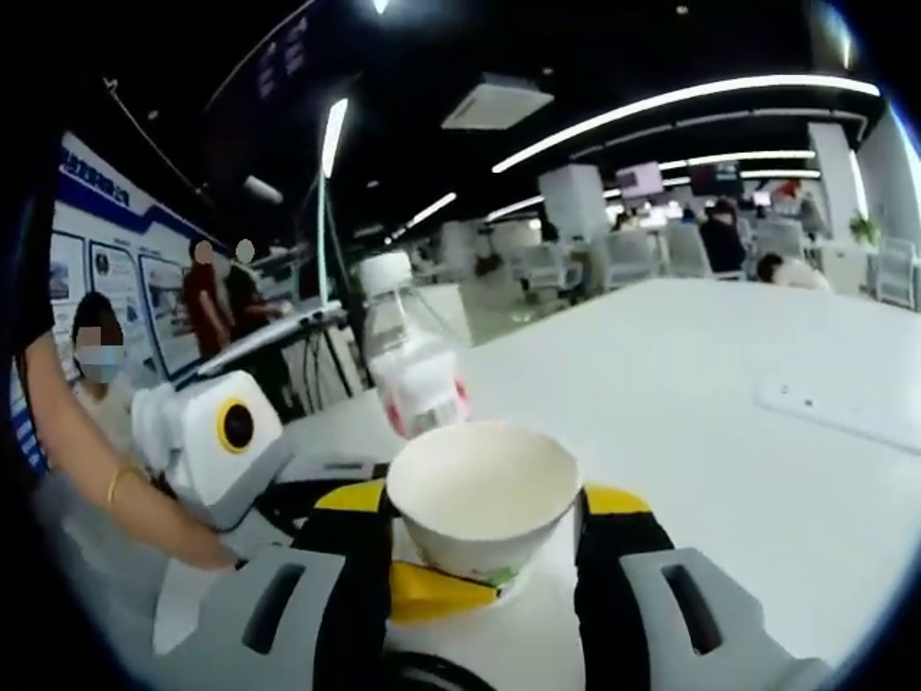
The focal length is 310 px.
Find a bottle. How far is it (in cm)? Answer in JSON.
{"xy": [410, 359], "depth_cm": 17.5}
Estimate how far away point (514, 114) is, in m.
2.564
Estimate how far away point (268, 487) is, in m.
0.126
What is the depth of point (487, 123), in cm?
270.2
